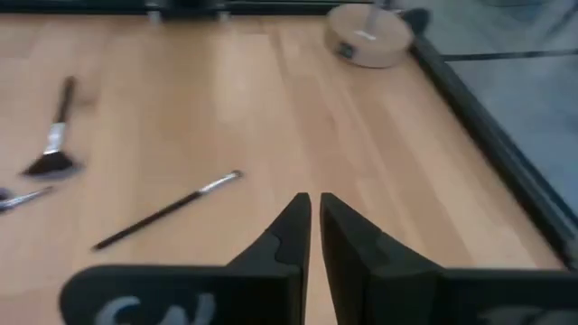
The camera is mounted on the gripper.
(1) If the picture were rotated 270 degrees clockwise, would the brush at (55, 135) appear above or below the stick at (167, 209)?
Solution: below
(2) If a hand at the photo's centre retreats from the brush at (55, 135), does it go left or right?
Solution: right
